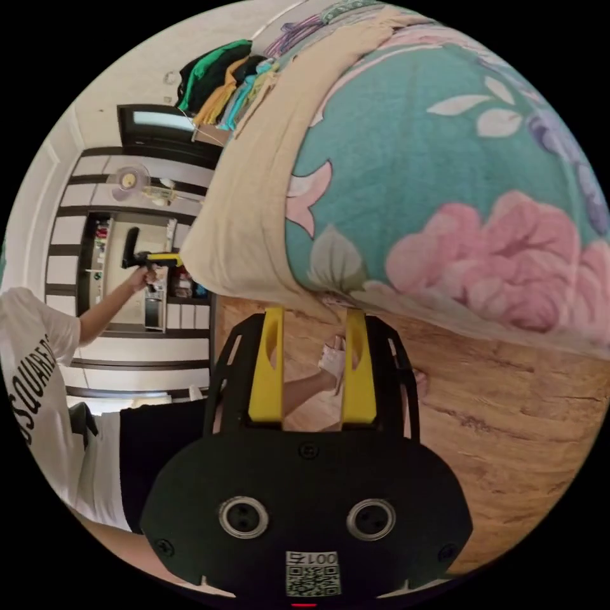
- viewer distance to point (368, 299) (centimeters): 6.9
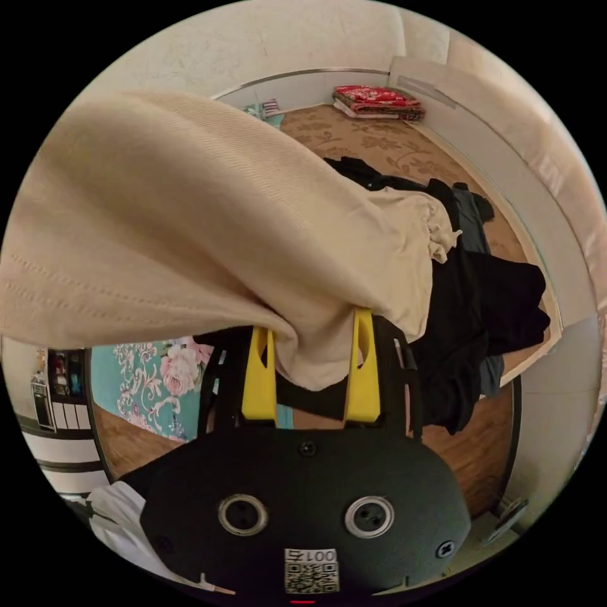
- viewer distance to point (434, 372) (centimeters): 28.6
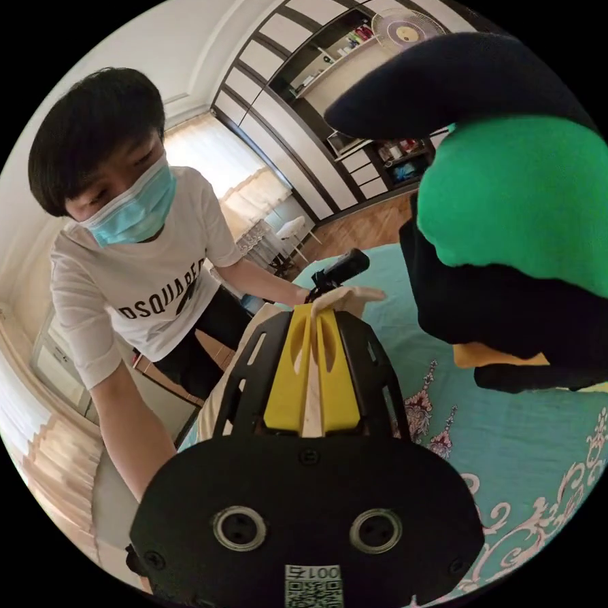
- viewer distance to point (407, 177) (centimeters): 198.6
